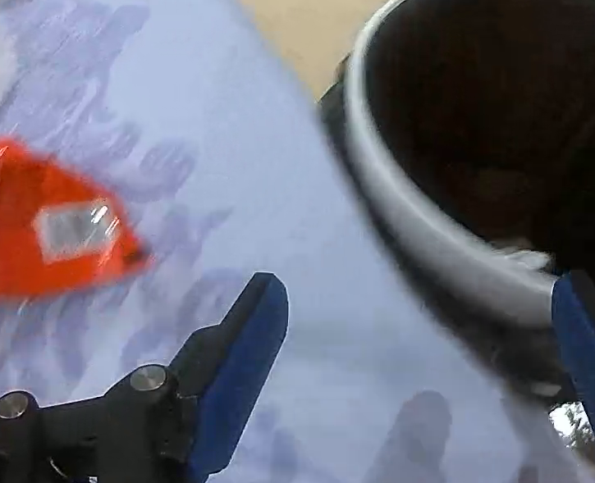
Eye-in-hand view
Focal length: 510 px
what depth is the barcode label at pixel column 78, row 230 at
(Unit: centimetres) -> 16.1 centimetres, roughly.
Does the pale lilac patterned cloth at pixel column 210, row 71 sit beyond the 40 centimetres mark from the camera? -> Nope.
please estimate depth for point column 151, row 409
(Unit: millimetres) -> Roughly 78 millimetres from the viewpoint.
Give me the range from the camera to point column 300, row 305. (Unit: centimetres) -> Its depth is about 16.5 centimetres.
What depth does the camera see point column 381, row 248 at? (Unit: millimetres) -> About 172 millimetres from the camera.
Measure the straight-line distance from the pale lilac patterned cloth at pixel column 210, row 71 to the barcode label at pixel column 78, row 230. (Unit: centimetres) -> Estimated: 9.9 centimetres.
